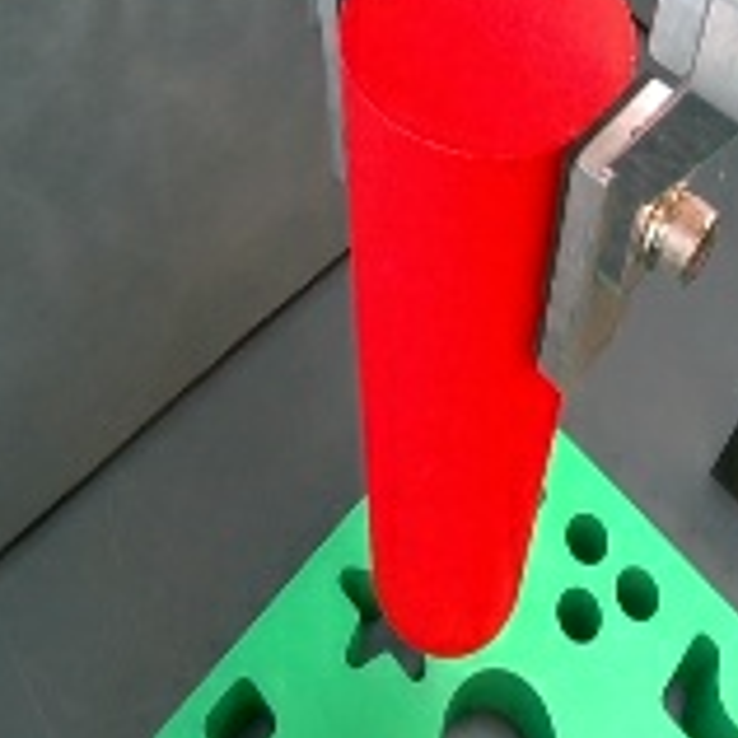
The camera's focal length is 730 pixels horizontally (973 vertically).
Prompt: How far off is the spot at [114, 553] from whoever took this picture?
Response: Approximately 421 millimeters

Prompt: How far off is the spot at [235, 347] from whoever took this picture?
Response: Approximately 483 millimeters

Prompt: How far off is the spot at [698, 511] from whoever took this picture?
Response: Approximately 424 millimeters

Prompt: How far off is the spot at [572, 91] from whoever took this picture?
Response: Approximately 118 millimeters

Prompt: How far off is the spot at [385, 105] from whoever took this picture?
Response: Approximately 118 millimeters

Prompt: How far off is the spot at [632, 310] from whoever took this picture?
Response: Approximately 491 millimeters

